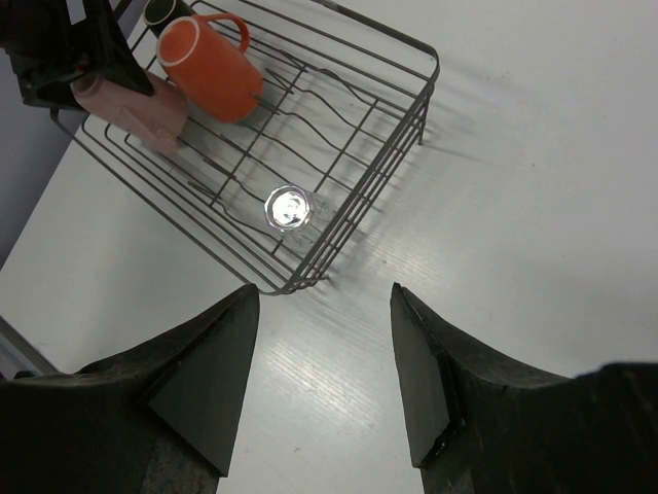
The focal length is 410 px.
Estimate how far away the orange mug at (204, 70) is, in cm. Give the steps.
True size ≈ 8.5 cm
Opposite edges: (172, 80), (246, 58)
Size in pixels = √((246 - 172)² + (80 - 58)²) = 77 px
Depth = focal length × true size / size in pixels = 410 × 8.5 / 77 = 45.3 cm
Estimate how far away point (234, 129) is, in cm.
52.3
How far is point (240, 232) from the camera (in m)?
0.483
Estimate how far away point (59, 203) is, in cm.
61.1
